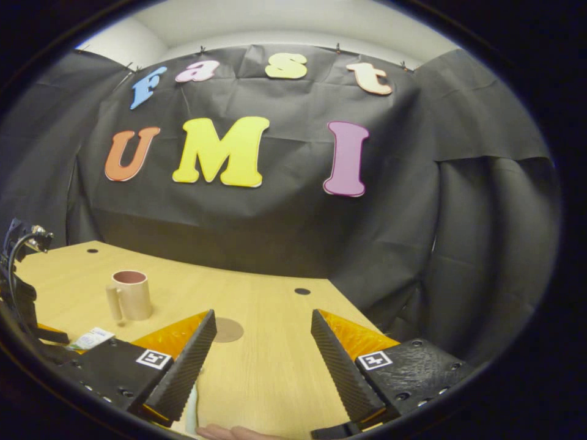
Check whether the surface at column 225, row 291 lies at a greater depth than the coaster near column 228, row 330. Answer yes or no. Answer: Yes.
Check whether the surface at column 228, row 255 lies at a greater depth than the surface at column 320, row 359. Answer yes or no. Answer: Yes.
Check whether the cup near column 131, row 295 lies at a greater depth than the surface at column 343, row 216. Answer yes or no. Answer: No.
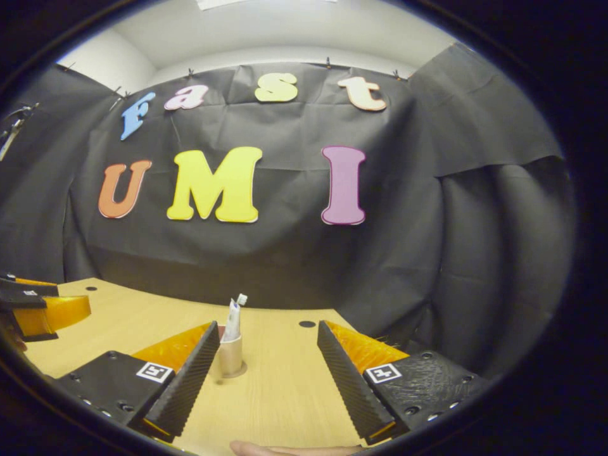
Check whether the cup near column 230, row 356 lies at a greater depth than the surface at column 295, row 109. Answer yes or no. Answer: No.
Check whether the surface at column 352, row 113 lies at a greater depth than the toothpaste near column 232, row 322. Answer yes or no. Answer: Yes.
Check whether the surface at column 242, row 102 lies at a greater depth than the surface at column 141, row 227. Answer yes or no. Answer: Yes.
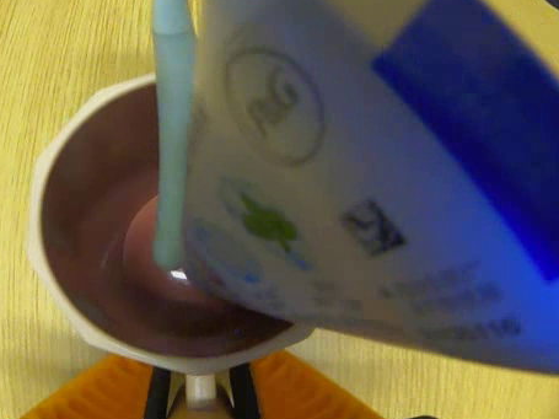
Check whether the surface at column 406, row 398 lies at a greater depth than the surface at column 279, row 343. Answer yes or no. Answer: Yes.
Check whether the surface at column 31, row 59 lies at a greater depth than the surface at column 5, row 383. Answer yes or no. Answer: Yes.
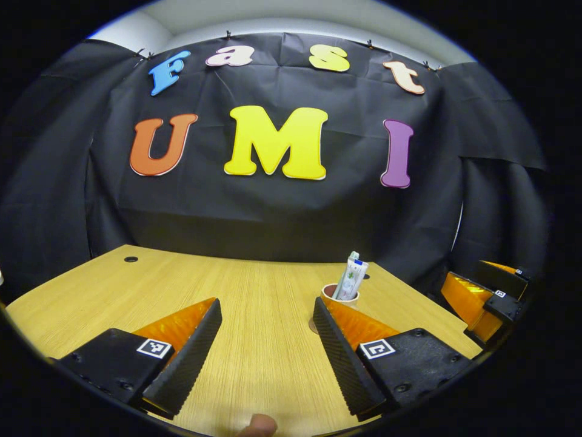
Check whether the wooden desktop near column 250, row 285 lies at a greater depth than the surface at column 346, row 215. Answer yes or no. Answer: No.
Check whether the surface at column 148, row 339 lies at a greater depth than the surface at column 335, row 185. Answer yes or no. Answer: No.
